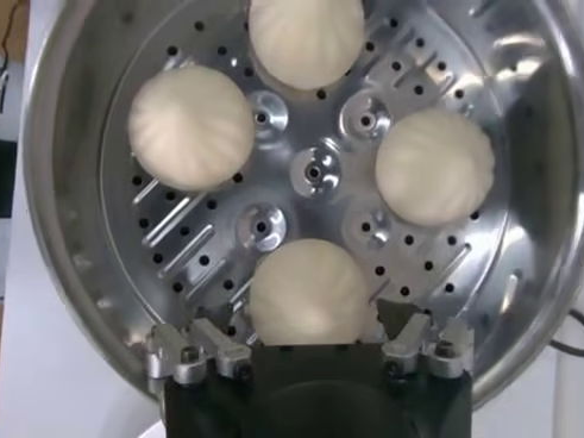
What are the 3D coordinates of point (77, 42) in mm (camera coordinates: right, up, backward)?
(-110, 90, -202)

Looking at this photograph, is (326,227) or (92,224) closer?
(92,224)

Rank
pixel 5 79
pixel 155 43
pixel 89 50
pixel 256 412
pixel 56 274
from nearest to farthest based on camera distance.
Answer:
pixel 256 412 → pixel 56 274 → pixel 89 50 → pixel 155 43 → pixel 5 79

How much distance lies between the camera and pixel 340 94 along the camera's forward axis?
271mm

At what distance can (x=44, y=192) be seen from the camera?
19.0 cm

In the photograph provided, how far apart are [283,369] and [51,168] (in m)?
0.149

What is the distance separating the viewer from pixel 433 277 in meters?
0.268

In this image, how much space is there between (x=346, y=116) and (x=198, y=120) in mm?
104

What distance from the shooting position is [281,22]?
0.235 metres

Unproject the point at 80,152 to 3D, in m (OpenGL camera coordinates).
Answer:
(-0.125, 0.039, -0.233)

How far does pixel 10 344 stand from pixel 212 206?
0.294 meters

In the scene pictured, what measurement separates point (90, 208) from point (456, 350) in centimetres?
21.4

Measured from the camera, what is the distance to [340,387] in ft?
0.454

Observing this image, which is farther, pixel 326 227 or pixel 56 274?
pixel 326 227

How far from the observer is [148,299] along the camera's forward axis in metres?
0.253

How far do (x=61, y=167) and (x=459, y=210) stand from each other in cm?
22.8

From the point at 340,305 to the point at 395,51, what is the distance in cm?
17.7

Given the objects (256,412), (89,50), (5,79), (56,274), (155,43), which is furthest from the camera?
(5,79)

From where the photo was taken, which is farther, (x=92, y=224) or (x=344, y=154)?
(x=344, y=154)

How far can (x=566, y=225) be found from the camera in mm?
220

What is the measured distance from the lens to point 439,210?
0.239 m

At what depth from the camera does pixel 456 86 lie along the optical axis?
10.69 inches

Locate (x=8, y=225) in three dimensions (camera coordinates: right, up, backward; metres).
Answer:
(-0.636, -0.015, -0.879)
